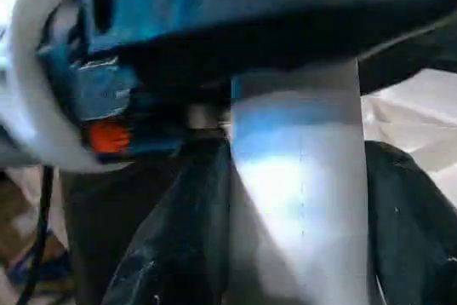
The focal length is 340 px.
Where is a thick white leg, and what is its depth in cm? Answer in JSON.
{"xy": [299, 269], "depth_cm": 8.4}
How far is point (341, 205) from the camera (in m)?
0.09
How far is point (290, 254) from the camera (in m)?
0.09
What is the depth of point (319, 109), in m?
0.09
